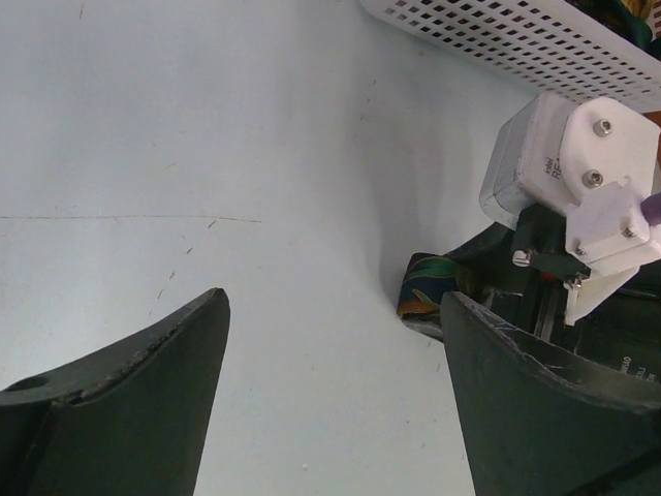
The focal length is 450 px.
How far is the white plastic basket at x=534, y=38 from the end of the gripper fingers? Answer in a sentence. Right now, the white plastic basket is 255 mm from the gripper tips.
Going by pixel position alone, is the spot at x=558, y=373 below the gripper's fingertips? Yes.
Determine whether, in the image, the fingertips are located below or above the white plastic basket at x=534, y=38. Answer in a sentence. In the image, the fingertips are below the white plastic basket at x=534, y=38.
